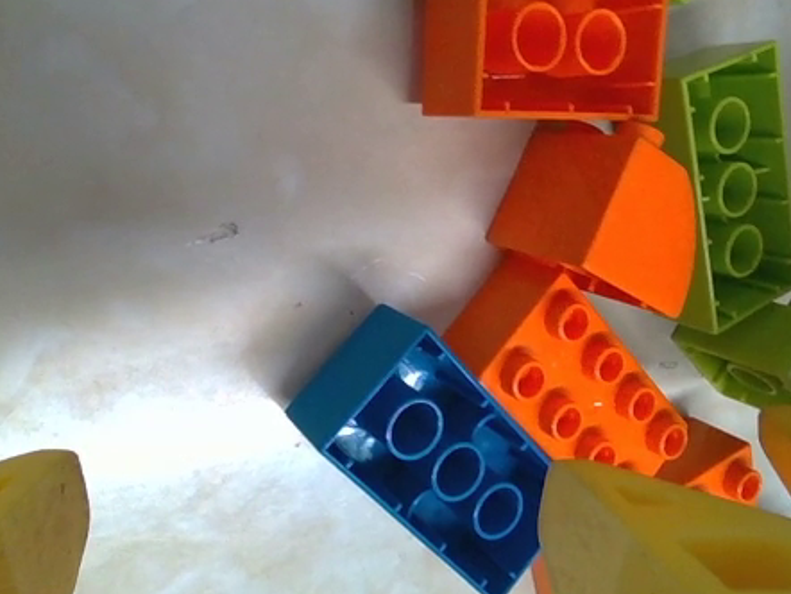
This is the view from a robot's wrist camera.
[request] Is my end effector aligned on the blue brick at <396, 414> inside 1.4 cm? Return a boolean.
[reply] False
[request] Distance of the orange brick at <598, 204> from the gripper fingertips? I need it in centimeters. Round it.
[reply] 8
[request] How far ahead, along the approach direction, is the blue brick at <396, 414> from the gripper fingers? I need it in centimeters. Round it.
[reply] 4
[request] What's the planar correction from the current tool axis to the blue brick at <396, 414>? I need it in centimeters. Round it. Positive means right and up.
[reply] 2, -2
